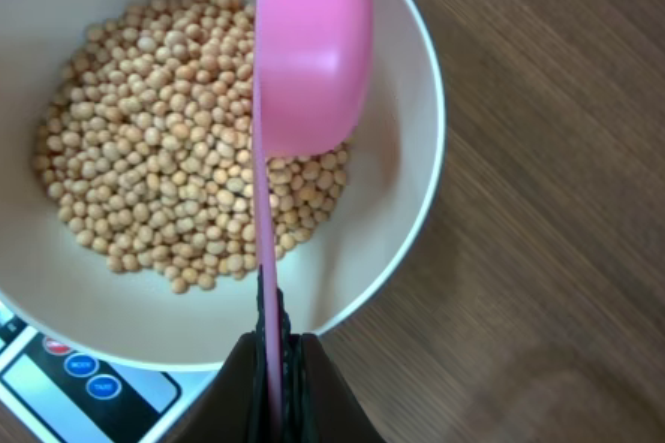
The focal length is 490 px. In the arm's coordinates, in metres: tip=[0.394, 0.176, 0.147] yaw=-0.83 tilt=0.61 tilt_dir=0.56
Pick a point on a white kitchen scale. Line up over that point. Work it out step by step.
White kitchen scale: at (92, 403)
Spot straight below the gripper: (280, 357)
Offset right in the picture ~ -0.068 m
Offset up in the picture ~ -0.045 m
Picture right, in the arm's axes = (cos(yaw), sin(yaw)) = (cos(-0.83), sin(-0.83)) = (0.675, -0.738)
Picture up, in the arm's axes = (-sin(yaw), cos(yaw)) = (0.738, 0.675)
Move = offset right * picture right + offset up * picture up = -0.068 * (0.675, -0.738) + (-0.045) * (0.738, 0.675) = (-0.079, 0.020) m
Goal = tip + move = (0.394, 0.176) + (-0.079, 0.020) = (0.315, 0.196) m
Length of the move = sqrt((-0.079)**2 + 0.020**2) = 0.081 m
Lined up already (within 0.02 m)? 0.081 >= 0.02, so no
